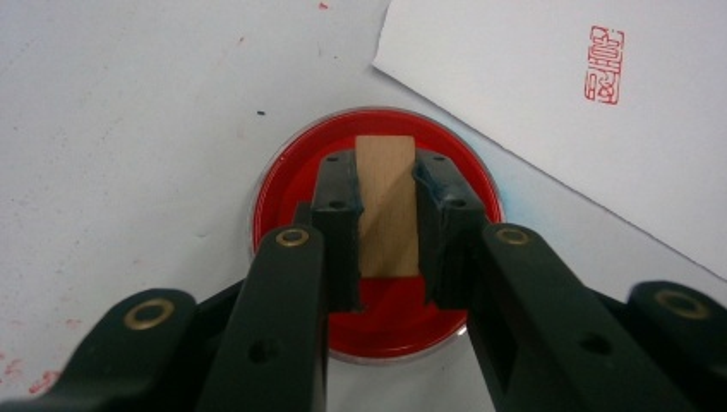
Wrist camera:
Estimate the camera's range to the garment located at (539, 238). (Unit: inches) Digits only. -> garment not visible
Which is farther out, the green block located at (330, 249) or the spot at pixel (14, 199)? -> not in the image
